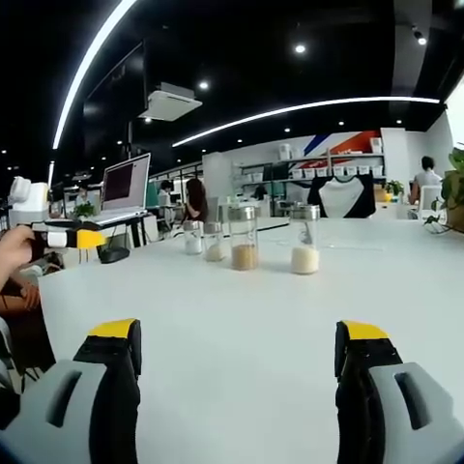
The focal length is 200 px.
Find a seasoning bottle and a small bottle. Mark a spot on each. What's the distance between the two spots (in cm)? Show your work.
Seasoning bottle: pixel (242, 217), depth ≈ 38.1 cm
Small bottle: pixel (192, 234), depth ≈ 52.2 cm
Offset in the image plane ≈ 13.0 cm
Depth offset = 52.2 - 38.1 = 14.1 cm
Distance = √(offset in the image plane² + depth offset²) = √(13.0² + 14.1²) = 19.2 cm
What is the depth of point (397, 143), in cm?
329.9
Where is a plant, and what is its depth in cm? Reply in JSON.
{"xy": [393, 188], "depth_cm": 230.5}
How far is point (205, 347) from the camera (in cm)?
18.4
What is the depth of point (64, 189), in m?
4.097
